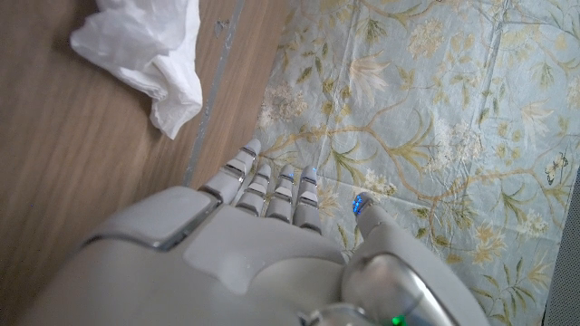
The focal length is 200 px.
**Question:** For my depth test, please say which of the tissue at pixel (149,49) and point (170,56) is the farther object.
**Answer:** Point (170,56)

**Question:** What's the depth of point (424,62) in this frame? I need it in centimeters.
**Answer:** About 46.8 centimeters

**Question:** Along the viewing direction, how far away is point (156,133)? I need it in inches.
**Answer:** About 6.4 inches

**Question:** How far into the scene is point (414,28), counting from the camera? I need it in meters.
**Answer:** About 0.468 meters

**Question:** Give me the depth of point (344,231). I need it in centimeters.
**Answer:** About 49.2 centimeters

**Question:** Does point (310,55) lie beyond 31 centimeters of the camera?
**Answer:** Yes

